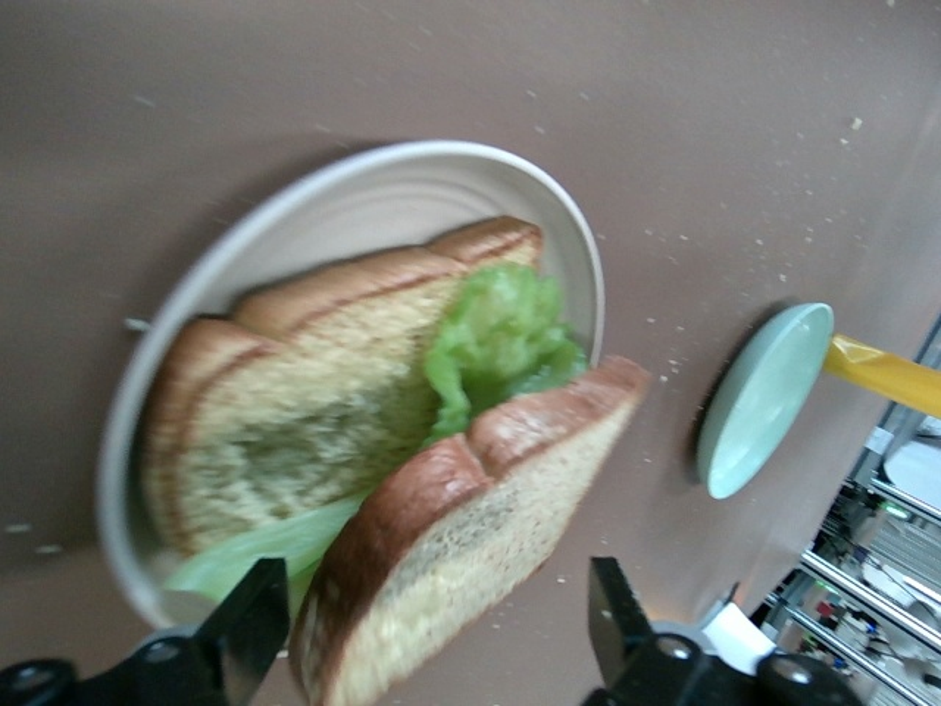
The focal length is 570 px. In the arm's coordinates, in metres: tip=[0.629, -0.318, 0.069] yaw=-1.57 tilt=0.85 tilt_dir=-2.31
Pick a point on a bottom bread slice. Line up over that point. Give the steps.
Bottom bread slice: at (294, 399)
Where the gripper would land: (440, 574)
Error right in the picture ≈ -0.013 m
Error up in the picture ≈ 0.044 m
Picture right, in the arm's axes = (cos(yaw), sin(yaw)) = (cos(-1.57), sin(-1.57)) = (0.001, -1.000)
Picture up, in the arm's axes = (-sin(yaw), cos(yaw)) = (1.000, 0.001)
Move = error right · picture right + error up · picture up = -0.013 · (0.001, -1.000) + 0.044 · (1.000, 0.001) = (0.044, 0.013) m
Target = tip + move = (0.629, -0.318) + (0.044, 0.013) = (0.673, -0.305) m
Length of the move = √(0.044² + 0.013²) = 0.046 m
Lined up before moving (within 0.02 m)? 0.046 ≥ 0.02, so no
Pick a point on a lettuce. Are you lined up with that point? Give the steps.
Lettuce: at (500, 337)
Where the gripper would land: (440, 574)
Error right in the picture ≈ 0.060 m
Error up in the picture ≈ 0.036 m
Picture right, in the arm's axes = (cos(yaw), sin(yaw)) = (cos(-1.57), sin(-1.57)) = (0.001, -1.000)
Picture up, in the arm's axes = (-sin(yaw), cos(yaw)) = (1.000, 0.001)
Move = error right · picture right + error up · picture up = 0.060 · (0.001, -1.000) + 0.036 · (1.000, 0.001) = (0.036, -0.060) m
Target = tip + move = (0.629, -0.318) + (0.036, -0.060) = (0.665, -0.378) m
Length of the move = √(0.036² + (-0.060)²) = 0.070 m
Lined up (within 0.02 m)? 0.070 ≥ 0.02, so no
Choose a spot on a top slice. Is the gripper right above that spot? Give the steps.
Top slice: at (471, 543)
Where the gripper would land: (440, 574)
Error right in the picture ≈ 0.008 m
Error up in the picture ≈ 0.012 m
Picture right, in the arm's axes = (cos(yaw), sin(yaw)) = (cos(-1.57), sin(-1.57)) = (0.001, -1.000)
Picture up, in the arm's axes = (-sin(yaw), cos(yaw)) = (1.000, 0.001)
Move = error right · picture right + error up · picture up = 0.008 · (0.001, -1.000) + 0.012 · (1.000, 0.001) = (0.012, -0.008) m
Target = tip + move = (0.629, -0.318) + (0.012, -0.008) = (0.641, -0.326) m
Length of the move = √(0.012² + (-0.008)²) = 0.014 m
Lined up (within 0.02 m)? 0.014 < 0.02, so yes
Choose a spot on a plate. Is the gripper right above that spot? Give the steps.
Plate: at (368, 183)
Where the gripper would land: (440, 574)
Error right in the picture ≈ 0.029 m, after correcting for the viewing angle (in raw pixels, the point is left of the landing spot)
Error up in the picture ≈ 0.092 m
Picture right, in the arm's axes = (cos(yaw), sin(yaw)) = (cos(-1.57), sin(-1.57)) = (0.001, -1.000)
Picture up, in the arm's axes = (-sin(yaw), cos(yaw)) = (1.000, 0.001)
Move = error right · picture right + error up · picture up = 0.029 · (0.001, -1.000) + 0.092 · (1.000, 0.001) = (0.092, -0.029) m
Target = tip + move = (0.629, -0.318) + (0.092, -0.029) = (0.721, -0.347) m
Length of the move = √(0.092² + (-0.029)²) = 0.096 m
Lined up (within 0.02 m)? 0.096 ≥ 0.02, so no
